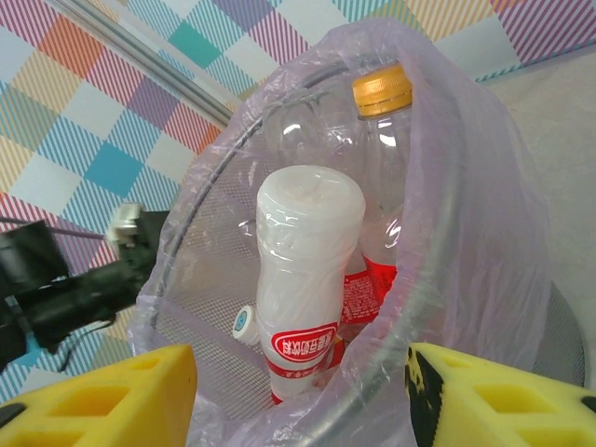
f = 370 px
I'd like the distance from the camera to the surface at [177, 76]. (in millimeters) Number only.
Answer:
810
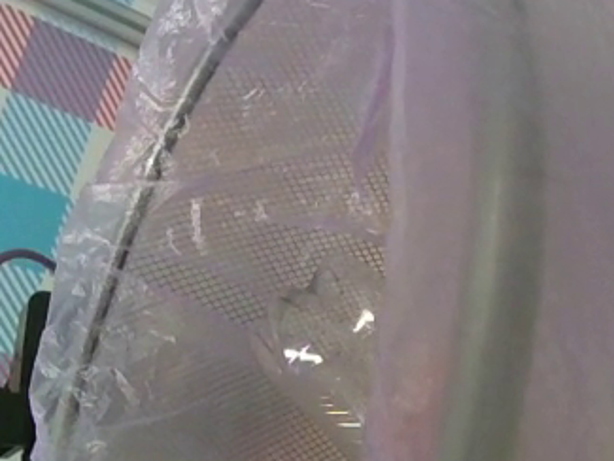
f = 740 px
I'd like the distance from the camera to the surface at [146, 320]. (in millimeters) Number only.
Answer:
309
